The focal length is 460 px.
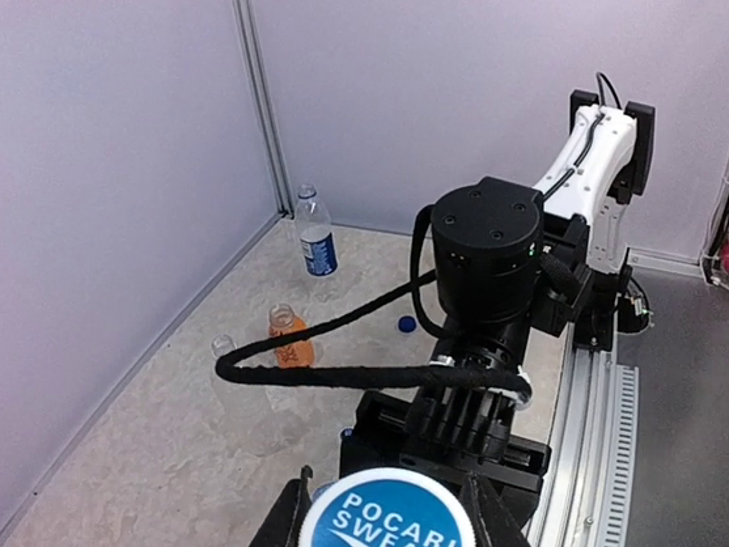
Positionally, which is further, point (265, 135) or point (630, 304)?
point (265, 135)

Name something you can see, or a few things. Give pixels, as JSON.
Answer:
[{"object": "clear bottle", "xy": [227, 348]}, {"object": "orange bottle", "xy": [296, 357]}]

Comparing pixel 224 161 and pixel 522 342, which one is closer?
pixel 522 342

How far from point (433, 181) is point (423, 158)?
2.22 inches

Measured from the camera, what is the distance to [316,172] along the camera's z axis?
3.649 ft

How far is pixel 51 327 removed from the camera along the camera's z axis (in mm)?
637

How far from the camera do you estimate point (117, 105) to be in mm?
681

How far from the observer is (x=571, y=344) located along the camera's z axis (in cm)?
71.1

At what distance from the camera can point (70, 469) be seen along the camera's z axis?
2.024 ft

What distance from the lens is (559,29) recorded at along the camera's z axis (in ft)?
2.22

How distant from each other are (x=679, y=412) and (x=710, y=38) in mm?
622

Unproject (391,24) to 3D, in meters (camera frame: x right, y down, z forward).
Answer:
(0.050, -0.480, 0.802)

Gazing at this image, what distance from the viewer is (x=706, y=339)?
661mm

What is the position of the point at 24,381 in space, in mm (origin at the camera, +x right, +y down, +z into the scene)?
(-548, 174, 591)

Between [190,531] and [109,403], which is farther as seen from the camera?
[109,403]

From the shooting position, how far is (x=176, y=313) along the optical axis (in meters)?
0.91

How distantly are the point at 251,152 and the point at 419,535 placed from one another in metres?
1.07

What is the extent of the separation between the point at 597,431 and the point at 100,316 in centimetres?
82.9
